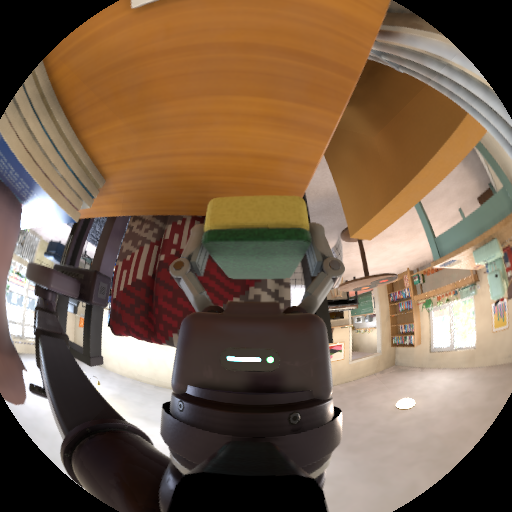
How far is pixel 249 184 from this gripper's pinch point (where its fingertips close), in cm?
11.7

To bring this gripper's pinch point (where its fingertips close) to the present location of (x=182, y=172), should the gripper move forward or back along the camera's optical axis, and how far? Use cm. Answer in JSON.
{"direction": "forward", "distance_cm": 6.5}

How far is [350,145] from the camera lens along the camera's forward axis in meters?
0.485

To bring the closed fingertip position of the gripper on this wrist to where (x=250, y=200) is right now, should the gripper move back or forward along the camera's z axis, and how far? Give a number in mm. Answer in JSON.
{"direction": "back", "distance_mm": 17}

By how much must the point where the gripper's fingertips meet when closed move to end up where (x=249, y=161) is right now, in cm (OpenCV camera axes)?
(-0.8, -8.9, 5.5)

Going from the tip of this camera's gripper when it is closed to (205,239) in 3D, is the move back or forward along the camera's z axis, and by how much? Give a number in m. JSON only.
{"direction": "back", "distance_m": 0.024}

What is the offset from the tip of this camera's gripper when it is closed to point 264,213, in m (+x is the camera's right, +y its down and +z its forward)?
(0.004, -0.008, -0.021)

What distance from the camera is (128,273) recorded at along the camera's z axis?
0.840 ft

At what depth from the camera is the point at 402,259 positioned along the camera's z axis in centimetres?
256.9

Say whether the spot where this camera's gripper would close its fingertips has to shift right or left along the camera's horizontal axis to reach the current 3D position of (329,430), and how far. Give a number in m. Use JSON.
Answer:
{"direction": "right", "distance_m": 0.020}

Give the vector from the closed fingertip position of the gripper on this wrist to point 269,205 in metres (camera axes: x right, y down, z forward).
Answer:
(0.007, -0.014, -0.019)

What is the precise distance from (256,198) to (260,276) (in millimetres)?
87

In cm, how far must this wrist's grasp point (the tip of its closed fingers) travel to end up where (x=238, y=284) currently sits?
17.6

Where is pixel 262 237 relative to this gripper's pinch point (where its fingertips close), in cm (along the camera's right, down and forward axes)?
(0.3, 0.6, -2.6)

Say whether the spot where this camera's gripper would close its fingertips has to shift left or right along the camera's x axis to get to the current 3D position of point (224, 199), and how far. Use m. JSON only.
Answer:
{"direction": "left", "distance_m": 0.020}

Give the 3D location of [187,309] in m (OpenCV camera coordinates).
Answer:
(-0.109, 0.085, 0.254)

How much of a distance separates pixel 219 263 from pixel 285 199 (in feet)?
0.222

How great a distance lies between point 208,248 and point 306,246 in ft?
0.193

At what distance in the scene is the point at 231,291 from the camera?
0.277m

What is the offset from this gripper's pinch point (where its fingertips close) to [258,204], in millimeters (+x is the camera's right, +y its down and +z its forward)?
(1, -15, -18)
